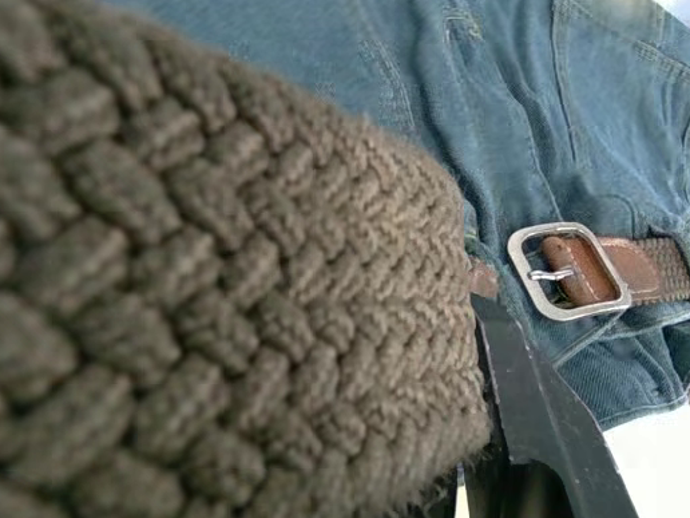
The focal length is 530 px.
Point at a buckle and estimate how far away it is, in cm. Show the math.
Position in the image: (528, 276)
Opposite edges: (545, 224), (590, 315)
Span in pixels = √((590 - 545)² + (315 - 224)²) = 102 px
Physical span ≈ 4.2 cm
Distance = focal length × physical span / span in pixels = 530 × 4.2 / 102 = 21.8 cm
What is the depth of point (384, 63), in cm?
20.6
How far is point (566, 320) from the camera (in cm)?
20.0
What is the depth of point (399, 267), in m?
0.060
